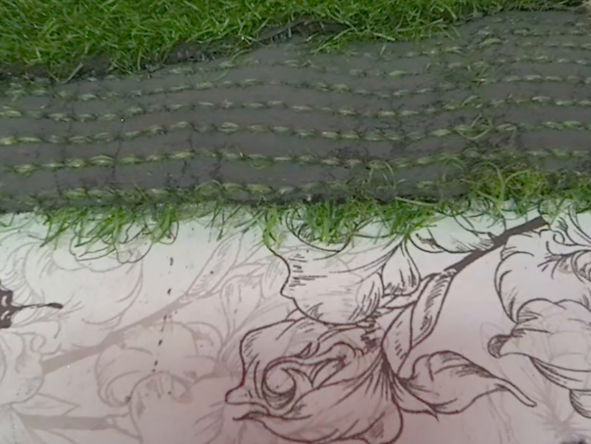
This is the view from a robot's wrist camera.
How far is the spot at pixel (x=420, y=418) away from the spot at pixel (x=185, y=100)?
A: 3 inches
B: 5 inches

B

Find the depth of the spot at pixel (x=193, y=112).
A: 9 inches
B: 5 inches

A

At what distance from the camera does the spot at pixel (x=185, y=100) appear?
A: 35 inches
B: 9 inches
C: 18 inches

B

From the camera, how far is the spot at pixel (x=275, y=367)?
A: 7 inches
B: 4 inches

A

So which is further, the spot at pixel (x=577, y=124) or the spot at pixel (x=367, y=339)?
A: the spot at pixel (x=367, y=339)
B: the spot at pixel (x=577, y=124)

B

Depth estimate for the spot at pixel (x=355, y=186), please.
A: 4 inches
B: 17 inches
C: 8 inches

C

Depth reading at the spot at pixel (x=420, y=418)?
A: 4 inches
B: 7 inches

B

